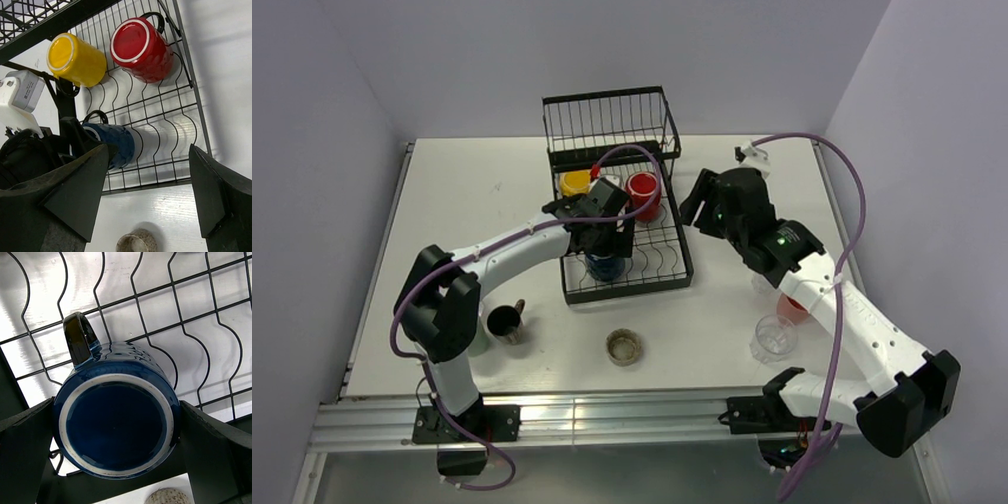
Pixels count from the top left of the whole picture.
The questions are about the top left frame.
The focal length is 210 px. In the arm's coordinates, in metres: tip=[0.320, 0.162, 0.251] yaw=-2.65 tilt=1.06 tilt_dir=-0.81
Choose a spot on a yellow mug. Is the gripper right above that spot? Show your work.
Yellow mug: at (77, 58)
Spot straight below the gripper: (210, 150)
Gap right in the image ≈ -0.214 m
Gap up in the image ≈ 0.167 m
Image right, in the arm's axes = (cos(yaw), sin(yaw)) = (cos(-2.65), sin(-2.65)) = (-0.882, -0.472)
Image up, in the arm's axes = (-sin(yaw), cos(yaw)) = (0.472, -0.882)
Move = gap right · image right + gap up · image up = -0.214 · (-0.882, -0.472) + 0.167 · (0.472, -0.882) = (0.268, -0.046) m
New position = tip + move = (0.320, 0.162) + (0.268, -0.046) = (0.588, 0.116) m
Length of the move = √(0.268² + (-0.046)²) = 0.272 m
Lined up (within 0.02 m)? 0.272 ≥ 0.02, so no
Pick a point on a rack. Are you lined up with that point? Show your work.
Rack: at (193, 110)
Spot straight below the gripper: (210, 150)
Gap right in the image ≈ -0.028 m
Gap up in the image ≈ 0.073 m
Image right, in the arm's axes = (cos(yaw), sin(yaw)) = (cos(-2.65), sin(-2.65)) = (-0.882, -0.472)
Image up, in the arm's axes = (-sin(yaw), cos(yaw)) = (0.472, -0.882)
Move = gap right · image right + gap up · image up = -0.028 · (-0.882, -0.472) + 0.073 · (0.472, -0.882) = (0.059, -0.051) m
New position = tip + move = (0.320, 0.162) + (0.059, -0.051) = (0.379, 0.111) m
Length of the move = √(0.059² + (-0.051)²) = 0.078 m
Lined up (within 0.02 m)? 0.078 ≥ 0.02, so no
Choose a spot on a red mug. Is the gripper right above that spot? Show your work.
Red mug: at (139, 47)
Spot straight below the gripper: (210, 150)
Gap right in the image ≈ -0.079 m
Gap up in the image ≈ 0.155 m
Image right, in the arm's axes = (cos(yaw), sin(yaw)) = (cos(-2.65), sin(-2.65)) = (-0.882, -0.472)
Image up, in the arm's axes = (-sin(yaw), cos(yaw)) = (0.472, -0.882)
Move = gap right · image right + gap up · image up = -0.079 · (-0.882, -0.472) + 0.155 · (0.472, -0.882) = (0.143, -0.099) m
New position = tip + move = (0.320, 0.162) + (0.143, -0.099) = (0.463, 0.063) m
Length of the move = √(0.143² + (-0.099)²) = 0.174 m
Lined up (within 0.02 m)? 0.174 ≥ 0.02, so no
